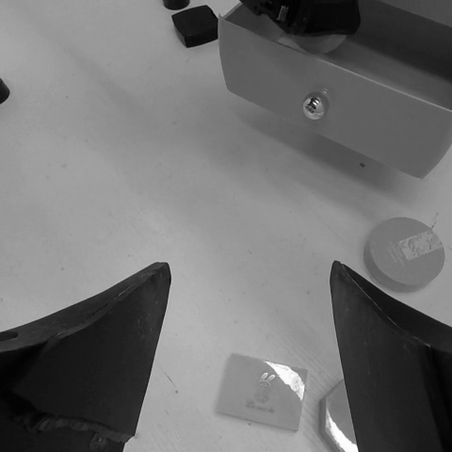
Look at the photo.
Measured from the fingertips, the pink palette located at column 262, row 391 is 0.23 m away.
